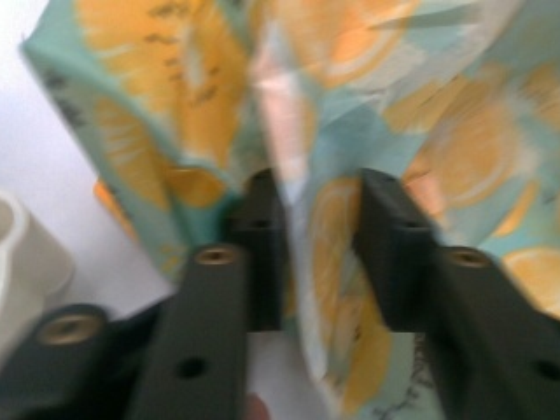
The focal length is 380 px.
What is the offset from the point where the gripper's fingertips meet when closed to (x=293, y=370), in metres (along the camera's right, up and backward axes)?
(-0.005, -0.056, -0.014)

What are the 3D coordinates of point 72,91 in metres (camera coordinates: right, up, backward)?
(-0.036, 0.020, -0.067)

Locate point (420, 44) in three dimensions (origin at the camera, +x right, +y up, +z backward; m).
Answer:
(0.038, 0.044, -0.100)

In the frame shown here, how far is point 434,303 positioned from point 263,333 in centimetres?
6.9

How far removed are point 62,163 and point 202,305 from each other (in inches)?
3.86

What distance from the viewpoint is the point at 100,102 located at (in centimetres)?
6.8

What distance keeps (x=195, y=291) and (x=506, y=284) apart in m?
0.054

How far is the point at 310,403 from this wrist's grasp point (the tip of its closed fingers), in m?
0.066

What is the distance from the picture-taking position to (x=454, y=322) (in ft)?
0.196

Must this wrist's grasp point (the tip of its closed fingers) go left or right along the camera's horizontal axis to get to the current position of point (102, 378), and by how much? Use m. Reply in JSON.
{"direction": "left", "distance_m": 0.035}

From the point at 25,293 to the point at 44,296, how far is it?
0.068 feet

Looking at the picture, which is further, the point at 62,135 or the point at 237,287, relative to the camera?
the point at 62,135

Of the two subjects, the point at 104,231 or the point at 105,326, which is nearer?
the point at 105,326

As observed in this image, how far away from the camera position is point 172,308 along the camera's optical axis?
6.3cm

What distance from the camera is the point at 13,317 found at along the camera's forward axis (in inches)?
3.41

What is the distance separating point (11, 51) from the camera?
14.6 cm

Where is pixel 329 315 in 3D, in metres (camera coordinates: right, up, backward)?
(0.012, -0.026, -0.091)

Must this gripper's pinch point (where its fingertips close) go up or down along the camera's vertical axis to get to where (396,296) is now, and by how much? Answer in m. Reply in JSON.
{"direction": "down", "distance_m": 0.023}

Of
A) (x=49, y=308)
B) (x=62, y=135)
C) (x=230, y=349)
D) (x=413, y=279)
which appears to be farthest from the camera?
(x=62, y=135)

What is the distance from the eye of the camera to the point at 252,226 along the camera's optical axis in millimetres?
80

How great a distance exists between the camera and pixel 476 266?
69 millimetres

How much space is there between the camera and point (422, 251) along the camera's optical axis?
0.075 meters

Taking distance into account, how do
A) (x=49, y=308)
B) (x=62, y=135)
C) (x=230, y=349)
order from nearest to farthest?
(x=230, y=349)
(x=49, y=308)
(x=62, y=135)

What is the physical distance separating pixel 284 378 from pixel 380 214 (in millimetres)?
67

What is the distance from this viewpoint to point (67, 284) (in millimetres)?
118

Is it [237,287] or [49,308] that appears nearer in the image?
[237,287]

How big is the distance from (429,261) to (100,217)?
0.104 meters
